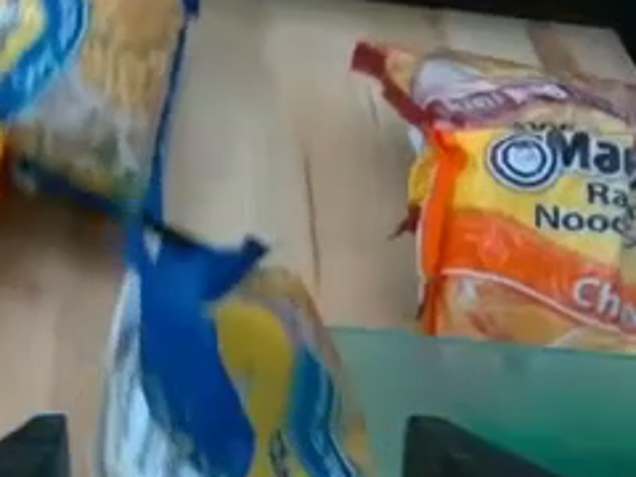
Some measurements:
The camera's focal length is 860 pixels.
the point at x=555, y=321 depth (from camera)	27.7 cm
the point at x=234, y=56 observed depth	40.2 cm
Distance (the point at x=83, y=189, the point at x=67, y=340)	5.7 cm
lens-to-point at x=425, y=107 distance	33.8 cm
